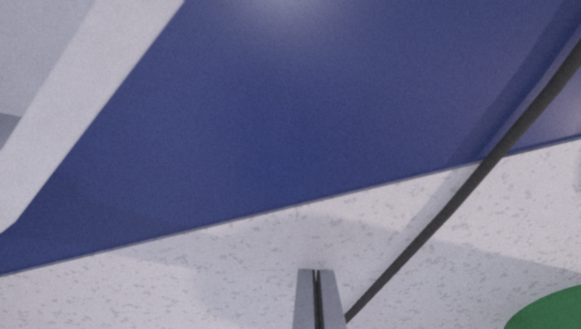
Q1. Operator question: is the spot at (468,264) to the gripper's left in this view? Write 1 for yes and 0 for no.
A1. 0

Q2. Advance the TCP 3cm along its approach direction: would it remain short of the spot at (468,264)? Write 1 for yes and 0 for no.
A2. 0

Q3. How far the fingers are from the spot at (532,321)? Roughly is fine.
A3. About 13cm straight-line.

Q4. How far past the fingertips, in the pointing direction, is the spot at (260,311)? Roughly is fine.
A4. 1cm from the fingertips.

